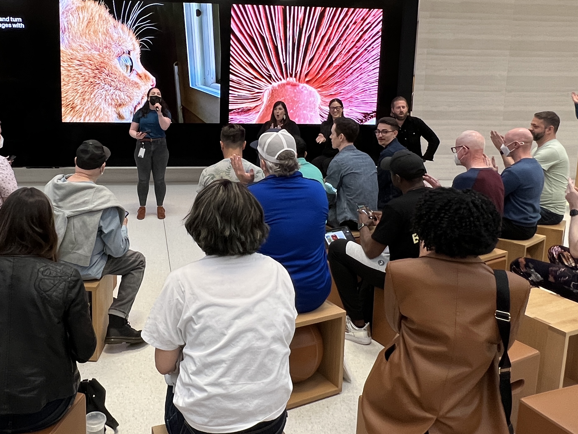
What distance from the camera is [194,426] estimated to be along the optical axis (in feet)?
5.53

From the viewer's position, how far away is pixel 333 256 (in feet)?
11.9

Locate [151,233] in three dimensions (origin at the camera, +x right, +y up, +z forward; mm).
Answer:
(-1333, -147, 5027)

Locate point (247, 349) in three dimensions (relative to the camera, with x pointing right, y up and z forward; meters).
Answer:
(-0.14, -0.38, 1.65)

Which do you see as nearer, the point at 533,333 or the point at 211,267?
the point at 211,267

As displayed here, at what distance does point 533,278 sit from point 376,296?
2.80 ft

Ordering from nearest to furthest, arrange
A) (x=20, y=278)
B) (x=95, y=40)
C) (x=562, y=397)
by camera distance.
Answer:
(x=20, y=278), (x=562, y=397), (x=95, y=40)

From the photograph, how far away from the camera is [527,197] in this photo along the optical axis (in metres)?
3.96

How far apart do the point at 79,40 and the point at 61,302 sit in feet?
16.2

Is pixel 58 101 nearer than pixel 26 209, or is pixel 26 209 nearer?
pixel 26 209

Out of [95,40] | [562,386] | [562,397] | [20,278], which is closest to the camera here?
[20,278]

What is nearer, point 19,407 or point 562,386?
point 19,407

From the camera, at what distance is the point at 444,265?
6.15 ft

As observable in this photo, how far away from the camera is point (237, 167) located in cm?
387

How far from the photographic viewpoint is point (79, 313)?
5.80 feet

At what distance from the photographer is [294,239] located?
2.67 m

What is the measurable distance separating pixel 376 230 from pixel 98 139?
423 cm

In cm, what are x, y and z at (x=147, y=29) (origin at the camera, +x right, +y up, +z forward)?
(-166, 218, 591)

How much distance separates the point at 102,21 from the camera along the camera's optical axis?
574 cm

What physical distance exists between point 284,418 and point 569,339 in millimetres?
1644

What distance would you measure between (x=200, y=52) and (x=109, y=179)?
76.5 inches

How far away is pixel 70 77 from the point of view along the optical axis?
229 inches

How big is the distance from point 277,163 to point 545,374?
5.17 feet
